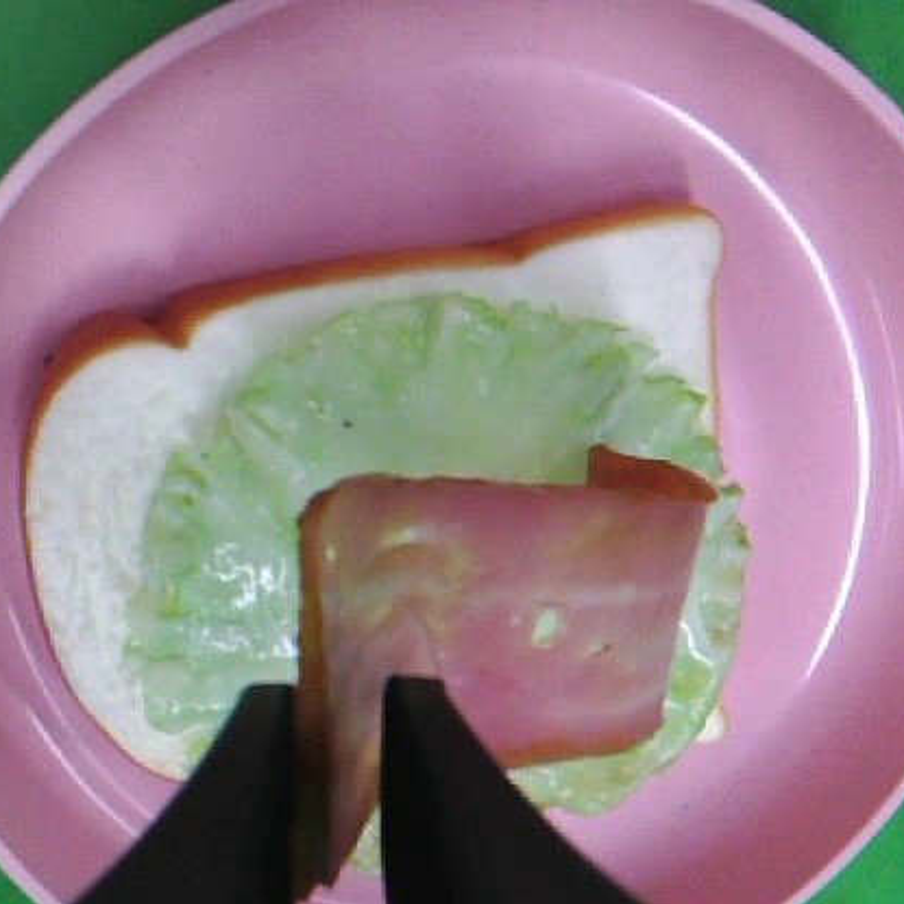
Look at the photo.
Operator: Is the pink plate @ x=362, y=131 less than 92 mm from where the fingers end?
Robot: No
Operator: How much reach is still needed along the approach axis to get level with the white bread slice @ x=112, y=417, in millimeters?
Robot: 78 mm
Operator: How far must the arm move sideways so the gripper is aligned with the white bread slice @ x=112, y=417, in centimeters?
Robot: 3.8 cm left
